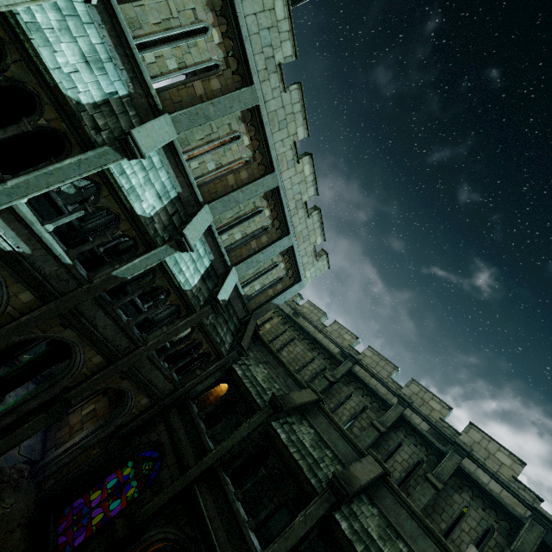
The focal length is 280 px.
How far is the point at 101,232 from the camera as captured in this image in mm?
23344

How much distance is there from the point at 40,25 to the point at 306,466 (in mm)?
14220

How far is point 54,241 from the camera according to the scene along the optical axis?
780 cm

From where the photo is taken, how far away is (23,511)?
9.59 meters

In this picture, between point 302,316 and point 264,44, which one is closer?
point 264,44

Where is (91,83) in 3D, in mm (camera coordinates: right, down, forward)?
(-4762, -4985, 7137)

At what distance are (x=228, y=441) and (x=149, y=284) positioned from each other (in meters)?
6.65

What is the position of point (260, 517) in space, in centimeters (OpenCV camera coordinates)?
(-50, 799, 915)

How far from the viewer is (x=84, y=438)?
37.0 ft

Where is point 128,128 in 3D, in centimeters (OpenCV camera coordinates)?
(-436, -436, 818)

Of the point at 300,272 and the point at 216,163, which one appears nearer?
the point at 216,163

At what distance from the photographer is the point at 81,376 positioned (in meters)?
9.87

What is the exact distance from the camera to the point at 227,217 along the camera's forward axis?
11.9m

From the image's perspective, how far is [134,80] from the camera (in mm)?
8266

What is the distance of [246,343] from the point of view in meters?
13.9

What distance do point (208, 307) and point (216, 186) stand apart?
490cm

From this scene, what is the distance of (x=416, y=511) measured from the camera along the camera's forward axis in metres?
8.94

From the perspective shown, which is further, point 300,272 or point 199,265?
point 300,272

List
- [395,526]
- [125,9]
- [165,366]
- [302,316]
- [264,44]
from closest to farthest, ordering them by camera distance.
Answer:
[125,9]
[395,526]
[264,44]
[165,366]
[302,316]

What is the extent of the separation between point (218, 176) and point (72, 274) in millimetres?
6082

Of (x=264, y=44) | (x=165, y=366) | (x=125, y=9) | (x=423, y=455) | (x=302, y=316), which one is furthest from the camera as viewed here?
(x=302, y=316)

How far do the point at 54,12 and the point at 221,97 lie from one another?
14.9 feet

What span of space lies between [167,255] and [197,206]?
2522 mm
